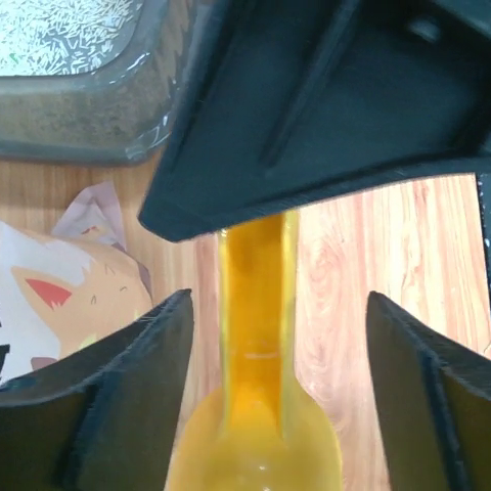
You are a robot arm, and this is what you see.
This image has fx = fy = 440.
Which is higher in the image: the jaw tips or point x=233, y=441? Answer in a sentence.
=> In the image, the jaw tips appear higher than point x=233, y=441.
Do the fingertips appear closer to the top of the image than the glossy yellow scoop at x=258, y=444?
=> Yes.
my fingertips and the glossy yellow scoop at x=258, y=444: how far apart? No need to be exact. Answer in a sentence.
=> Distance from the claw tips to the glossy yellow scoop at x=258, y=444 is estimated at 4 cm.
